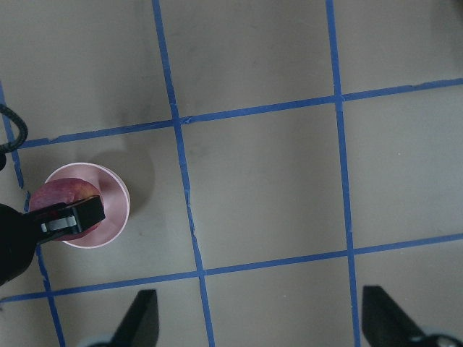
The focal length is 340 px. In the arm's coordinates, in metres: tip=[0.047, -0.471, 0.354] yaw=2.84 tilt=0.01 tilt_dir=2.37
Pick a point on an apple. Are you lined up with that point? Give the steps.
Apple: pixel (66, 191)
Where the gripper would land: (240, 186)
Gap right in the picture ≈ -0.184 m
Gap up in the picture ≈ 0.023 m
Picture right, in the arm's axes = (cos(yaw), sin(yaw)) = (cos(2.84), sin(2.84)) = (-0.955, 0.297)
Picture up, in the arm's axes = (-sin(yaw), cos(yaw)) = (-0.297, -0.955)
Move = gap right * picture right + gap up * picture up = -0.184 * (-0.955, 0.297) + 0.023 * (-0.297, -0.955) = (0.169, -0.077) m
New position = tip + move = (0.047, -0.471) + (0.169, -0.077) = (0.216, -0.548) m
Distance to move = sqrt(0.169^2 + (-0.077)^2) = 0.186 m
Lined up (within 0.02 m)? 0.186 >= 0.02, so no
